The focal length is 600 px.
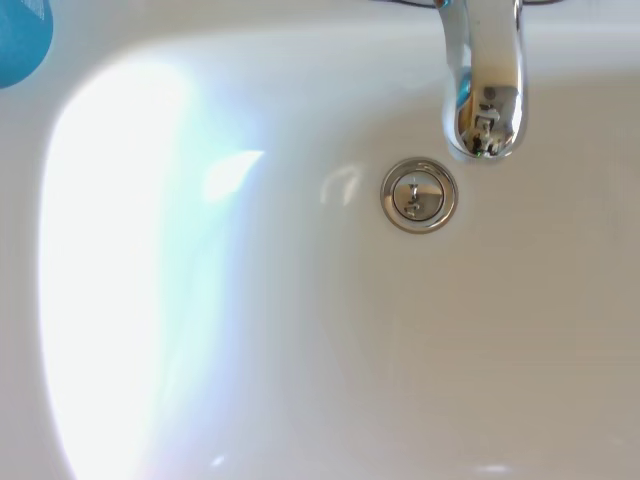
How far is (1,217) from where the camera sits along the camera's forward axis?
0.954 feet

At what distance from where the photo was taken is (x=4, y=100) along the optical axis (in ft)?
0.960

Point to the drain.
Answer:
(419, 195)

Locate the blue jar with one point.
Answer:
[22,40]

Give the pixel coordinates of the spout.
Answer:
(483, 85)
